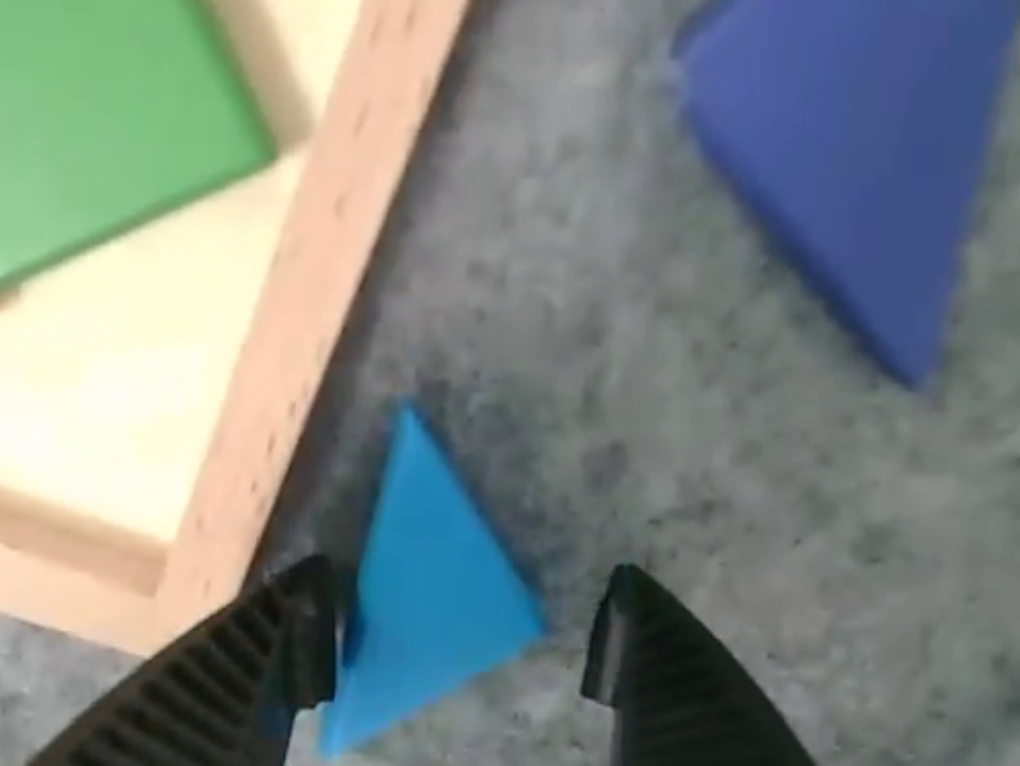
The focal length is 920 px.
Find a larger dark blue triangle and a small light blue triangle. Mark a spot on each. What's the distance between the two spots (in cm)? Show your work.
Larger dark blue triangle: at (875, 111), depth ≈ 9.4 cm
Small light blue triangle: at (429, 592), depth ≈ 11.4 cm
Difference in the image plane ≈ 6.8 cm
Depth difference = 11.4 - 9.4 = 2.0 cm
Straight-line distance = √(difference in the image plane² + depth difference²) = √(6.8² + 2.0²) = 7.1 cm
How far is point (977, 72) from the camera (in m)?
0.093
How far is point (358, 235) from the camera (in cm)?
9.7
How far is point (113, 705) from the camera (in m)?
0.095
